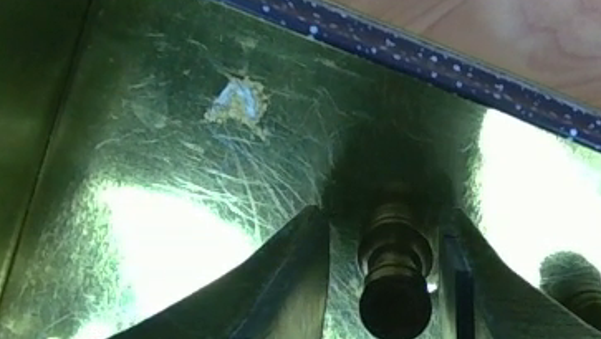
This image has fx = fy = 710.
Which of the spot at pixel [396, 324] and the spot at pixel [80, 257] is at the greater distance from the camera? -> spot at pixel [80, 257]
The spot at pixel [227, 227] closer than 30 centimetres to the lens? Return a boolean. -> True
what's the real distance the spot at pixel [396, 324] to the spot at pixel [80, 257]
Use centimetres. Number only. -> 7.8
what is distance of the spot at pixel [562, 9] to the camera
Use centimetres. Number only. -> 14.5
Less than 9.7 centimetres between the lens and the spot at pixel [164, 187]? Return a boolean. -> False
